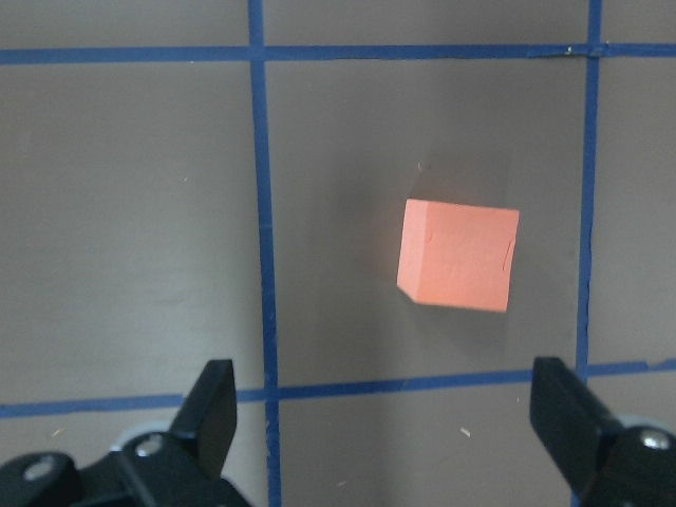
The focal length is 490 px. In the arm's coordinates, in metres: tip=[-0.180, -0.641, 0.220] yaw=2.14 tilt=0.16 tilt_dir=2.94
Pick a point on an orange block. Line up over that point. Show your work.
Orange block: at (456, 254)
Going straight down, the gripper lands at: (338, 279)
Offset right in the picture ≈ 0.069 m
Offset up in the picture ≈ 0.022 m
Picture right, in the arm's axes = (cos(yaw), sin(yaw)) = (cos(2.14), sin(2.14)) = (-0.539, 0.842)
Picture up, in the arm's axes = (-sin(yaw), cos(yaw)) = (-0.842, -0.539)
Move = offset right × picture right + offset up × picture up = 0.069 × (-0.539, 0.842) + 0.022 × (-0.842, -0.539) = (-0.056, 0.046) m
Target = tip + move = (-0.180, -0.641) + (-0.056, 0.046) = (-0.236, -0.595) m
Length of the move = √((-0.056)² + 0.046²) = 0.072 m
Already lined up (within 0.02 m)? 0.072 ≥ 0.02, so no
